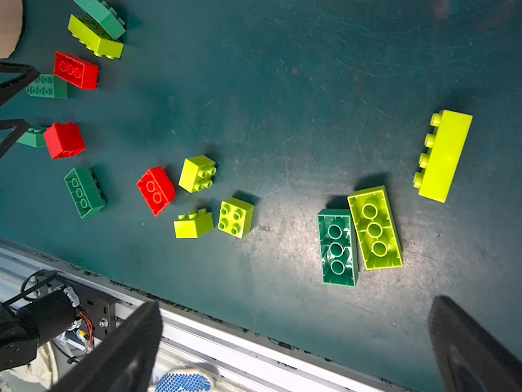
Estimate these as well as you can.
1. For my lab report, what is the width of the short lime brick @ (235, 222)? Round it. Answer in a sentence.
Width-wise, the short lime brick @ (235, 222) comes in at 4 cm.
